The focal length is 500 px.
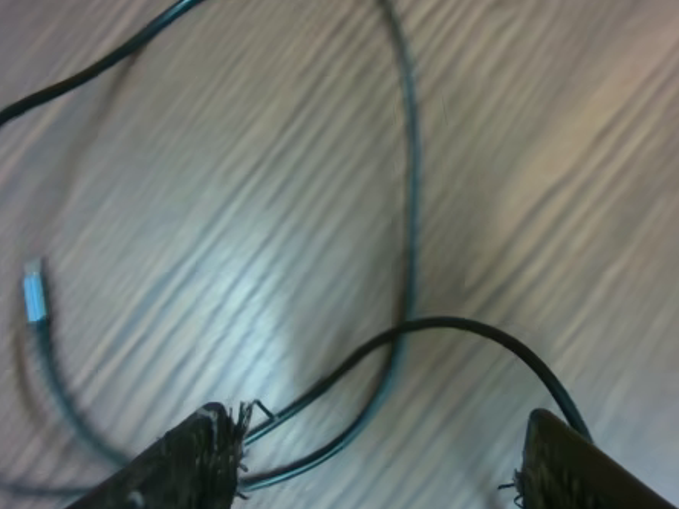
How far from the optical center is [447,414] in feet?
0.78

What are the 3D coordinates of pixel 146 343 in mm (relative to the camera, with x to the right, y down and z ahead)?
(-90, 42, 242)

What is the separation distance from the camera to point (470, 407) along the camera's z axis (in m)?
0.24

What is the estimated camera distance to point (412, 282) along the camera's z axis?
0.791 ft

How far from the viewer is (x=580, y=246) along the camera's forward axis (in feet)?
0.79

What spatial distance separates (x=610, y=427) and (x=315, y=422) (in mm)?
147

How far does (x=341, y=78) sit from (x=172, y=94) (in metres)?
0.08

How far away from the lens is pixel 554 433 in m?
0.08

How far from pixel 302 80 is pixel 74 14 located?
0.375 feet

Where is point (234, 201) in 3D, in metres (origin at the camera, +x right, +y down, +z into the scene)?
(-0.050, -0.026, 0.245)

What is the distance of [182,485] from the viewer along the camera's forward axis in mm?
69

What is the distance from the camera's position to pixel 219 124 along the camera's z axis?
0.25 m

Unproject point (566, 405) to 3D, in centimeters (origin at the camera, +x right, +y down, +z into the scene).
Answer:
(11.3, 7.5, 23.6)

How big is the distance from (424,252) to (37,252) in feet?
0.60

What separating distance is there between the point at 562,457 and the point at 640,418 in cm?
20.7

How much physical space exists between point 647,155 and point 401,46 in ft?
0.46

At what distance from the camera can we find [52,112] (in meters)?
0.25

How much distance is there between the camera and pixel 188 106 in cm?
24.8
